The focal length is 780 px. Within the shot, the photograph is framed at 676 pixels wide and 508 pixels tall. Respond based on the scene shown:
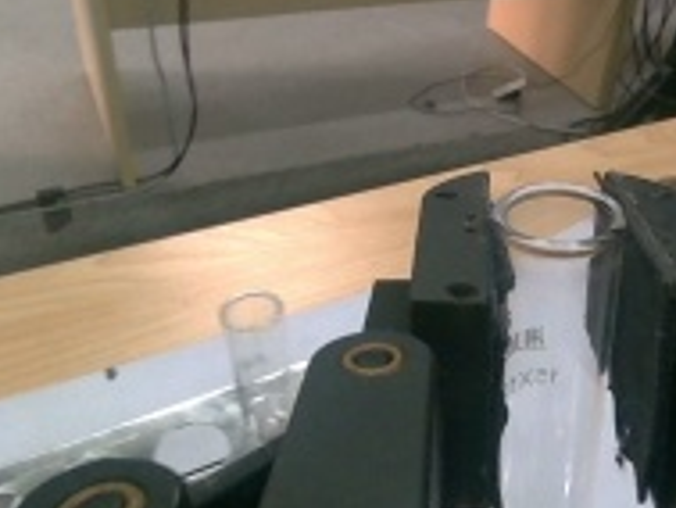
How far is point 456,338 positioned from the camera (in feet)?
0.263

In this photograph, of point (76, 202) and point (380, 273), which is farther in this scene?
point (76, 202)

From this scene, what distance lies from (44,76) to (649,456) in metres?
2.176

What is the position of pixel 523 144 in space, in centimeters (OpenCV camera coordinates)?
(43.8, -25.6, 177.9)

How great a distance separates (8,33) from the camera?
2.275 m

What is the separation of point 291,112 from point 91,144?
0.447 metres

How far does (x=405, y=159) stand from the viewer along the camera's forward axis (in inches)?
68.22

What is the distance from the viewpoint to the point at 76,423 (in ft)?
1.021

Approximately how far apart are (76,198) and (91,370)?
1332mm

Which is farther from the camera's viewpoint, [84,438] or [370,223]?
[370,223]

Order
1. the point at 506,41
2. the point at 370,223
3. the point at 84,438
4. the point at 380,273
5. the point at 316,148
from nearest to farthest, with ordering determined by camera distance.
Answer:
1. the point at 84,438
2. the point at 380,273
3. the point at 370,223
4. the point at 316,148
5. the point at 506,41

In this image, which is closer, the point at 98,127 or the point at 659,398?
the point at 659,398

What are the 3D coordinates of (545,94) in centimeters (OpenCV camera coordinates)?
(55.1, -42.3, 199.4)

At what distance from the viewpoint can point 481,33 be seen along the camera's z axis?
2.306m

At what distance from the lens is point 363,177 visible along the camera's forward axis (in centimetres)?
167.2

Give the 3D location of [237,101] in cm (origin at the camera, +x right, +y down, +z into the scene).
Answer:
(-23.4, -37.1, 194.2)

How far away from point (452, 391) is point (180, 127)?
1721 mm

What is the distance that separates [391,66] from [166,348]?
184.4 centimetres

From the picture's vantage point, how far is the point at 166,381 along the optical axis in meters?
0.327

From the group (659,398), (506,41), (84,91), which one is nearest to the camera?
(659,398)

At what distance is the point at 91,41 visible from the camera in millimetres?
1548

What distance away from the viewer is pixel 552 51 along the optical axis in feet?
6.684
